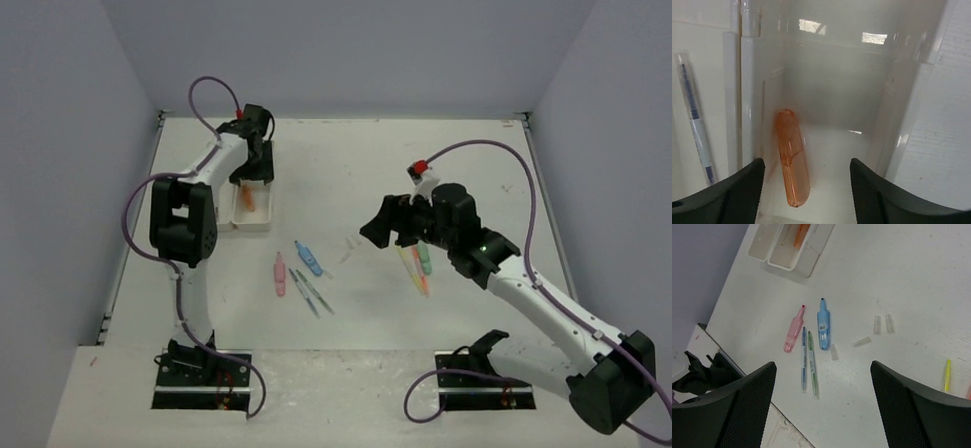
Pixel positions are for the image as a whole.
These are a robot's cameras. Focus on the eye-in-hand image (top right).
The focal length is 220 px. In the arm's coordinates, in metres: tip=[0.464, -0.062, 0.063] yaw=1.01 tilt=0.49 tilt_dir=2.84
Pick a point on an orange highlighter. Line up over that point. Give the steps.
Orange highlighter: at (791, 158)
Spot straight below the gripper: (814, 143)
Error right in the picture ~ -0.017 m
Error up in the picture ~ -0.006 m
Picture right, in the arm's axes = (cos(yaw), sin(yaw)) = (cos(1.01), sin(1.01)) = (0.532, 0.847)
Picture up, in the arm's axes = (-sin(yaw), cos(yaw)) = (-0.847, 0.532)
Move = error right * picture right + error up * picture up = -0.017 * (0.532, 0.847) + (-0.006) * (-0.847, 0.532) = (-0.004, -0.018) m
Goal = tip + move = (0.464, -0.062) + (-0.004, -0.018) = (0.460, -0.080) m
Length of the move = sqrt((-0.004)**2 + (-0.018)**2) = 0.018 m
Lined up before moving (within 0.02 m)? 0.018 < 0.02, so yes
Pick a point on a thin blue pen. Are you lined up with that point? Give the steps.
Thin blue pen: at (695, 133)
Spot straight below the gripper: (814, 143)
Error right in the picture ~ -0.113 m
Error up in the picture ~ 0.005 m
Picture right, in the arm's axes = (cos(yaw), sin(yaw)) = (cos(1.01), sin(1.01)) = (0.532, 0.847)
Picture up, in the arm's axes = (-sin(yaw), cos(yaw)) = (-0.847, 0.532)
Move = error right * picture right + error up * picture up = -0.113 * (0.532, 0.847) + 0.005 * (-0.847, 0.532) = (-0.064, -0.093) m
Goal = tip + move = (0.464, -0.062) + (-0.064, -0.093) = (0.400, -0.155) m
Length of the move = sqrt((-0.064)**2 + (-0.093)**2) = 0.113 m
Lined up (within 0.02 m)? 0.113 >= 0.02, so no
